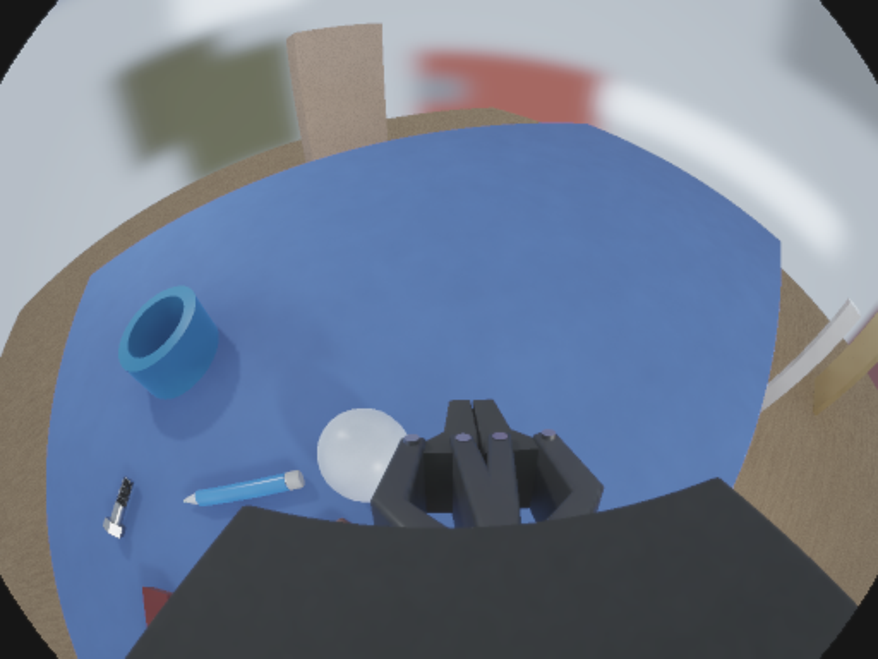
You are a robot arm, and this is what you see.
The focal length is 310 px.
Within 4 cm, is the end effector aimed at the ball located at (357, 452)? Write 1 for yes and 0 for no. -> 0
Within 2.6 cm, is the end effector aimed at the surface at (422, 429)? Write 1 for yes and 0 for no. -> 0
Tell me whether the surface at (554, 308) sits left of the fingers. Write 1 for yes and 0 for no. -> 0
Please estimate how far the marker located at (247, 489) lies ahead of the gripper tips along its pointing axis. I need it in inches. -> 1
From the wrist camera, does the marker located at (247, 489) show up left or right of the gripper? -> left
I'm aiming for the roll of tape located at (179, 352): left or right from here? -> left
